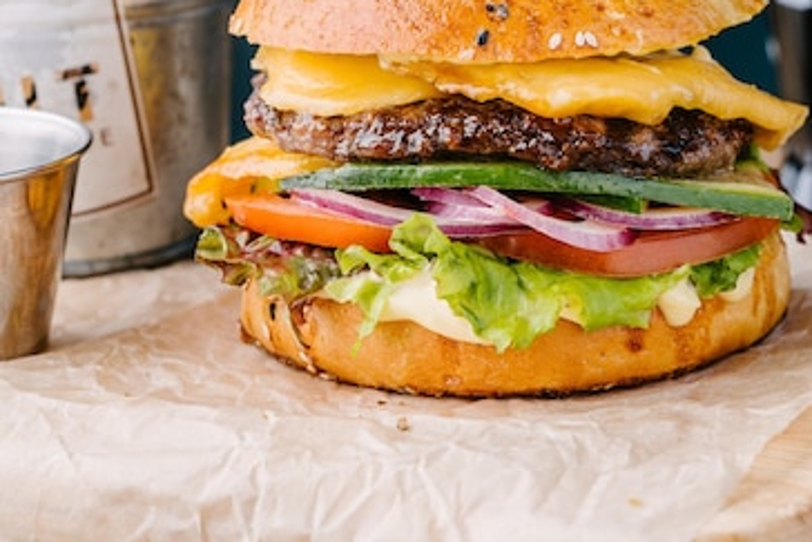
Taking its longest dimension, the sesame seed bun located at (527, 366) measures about 10.6 cm.
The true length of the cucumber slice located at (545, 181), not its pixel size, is 10.2 cm.
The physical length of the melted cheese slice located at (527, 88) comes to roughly 11.1 cm.
